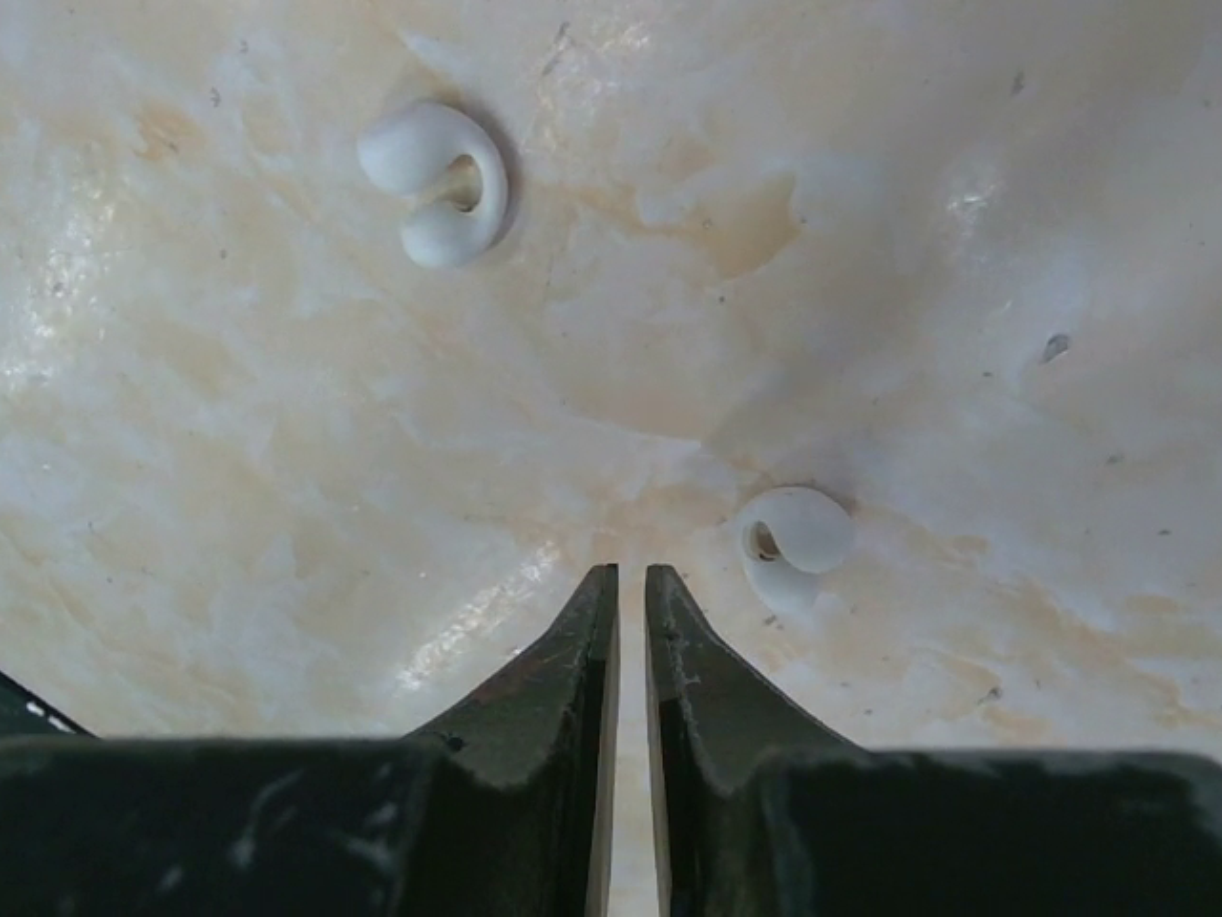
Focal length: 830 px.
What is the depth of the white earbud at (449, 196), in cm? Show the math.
Physical size ≈ 2.6 cm
Edge pixels: (404, 110), (478, 252)
Size in the image = √((478 - 404)² + (252 - 110)²) = 160 px
Depth = focal length · physical size / size in the image = 830 · 2.6 / 160 = 13.5 cm
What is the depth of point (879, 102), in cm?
12.9
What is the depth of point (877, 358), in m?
0.150
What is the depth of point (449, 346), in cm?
16.8
